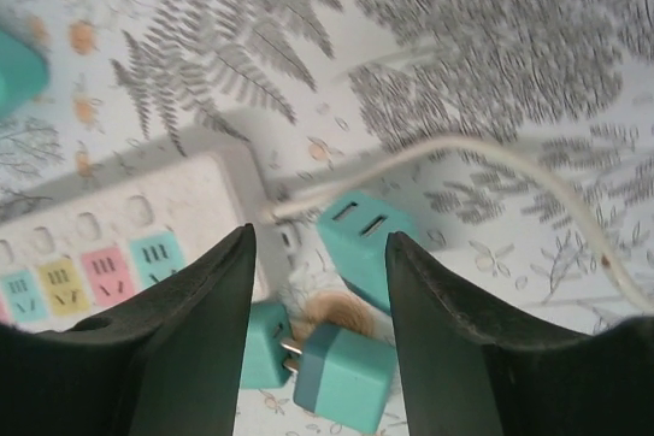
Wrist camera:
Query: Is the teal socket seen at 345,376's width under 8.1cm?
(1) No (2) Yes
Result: 2
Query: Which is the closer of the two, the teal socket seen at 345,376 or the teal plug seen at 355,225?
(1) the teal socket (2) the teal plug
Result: 2
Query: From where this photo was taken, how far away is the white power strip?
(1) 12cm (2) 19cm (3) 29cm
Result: 3
